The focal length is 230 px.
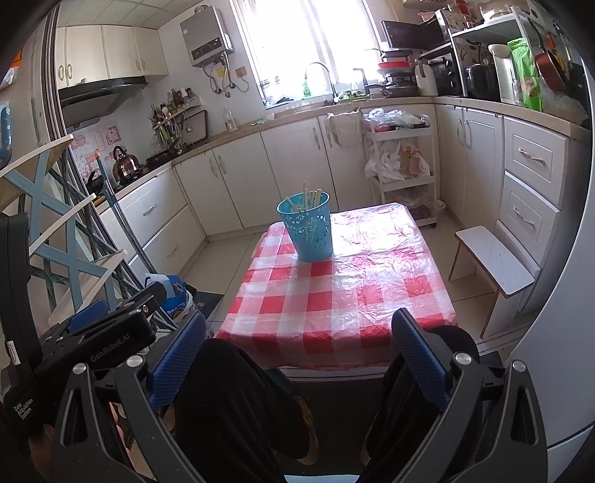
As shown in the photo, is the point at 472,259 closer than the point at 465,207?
Yes

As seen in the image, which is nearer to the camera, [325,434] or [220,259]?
[325,434]

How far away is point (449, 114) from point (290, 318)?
1.260m

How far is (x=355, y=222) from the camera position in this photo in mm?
723

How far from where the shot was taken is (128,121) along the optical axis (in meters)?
1.477

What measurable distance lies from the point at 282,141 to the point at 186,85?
120.0 centimetres

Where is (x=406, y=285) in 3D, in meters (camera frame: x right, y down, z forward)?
(0.233, 0.081, 0.452)

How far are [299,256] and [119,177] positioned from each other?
1600 millimetres

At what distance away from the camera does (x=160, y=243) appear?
136.0 centimetres

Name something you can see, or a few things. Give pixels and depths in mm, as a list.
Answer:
- white stool (494, 265): 576 mm
- holder (308, 229): 552 mm
- chopsticks (310, 198): 622 mm

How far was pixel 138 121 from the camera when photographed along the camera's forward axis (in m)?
1.567

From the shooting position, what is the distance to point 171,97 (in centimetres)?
151.8

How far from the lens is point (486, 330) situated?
600 mm

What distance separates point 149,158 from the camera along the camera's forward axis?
1539mm

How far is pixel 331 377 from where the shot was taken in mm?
730

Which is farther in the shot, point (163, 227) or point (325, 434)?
point (163, 227)

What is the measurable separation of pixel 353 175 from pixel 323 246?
0.982 m

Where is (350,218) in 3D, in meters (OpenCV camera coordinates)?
(0.173, -0.102, 0.750)
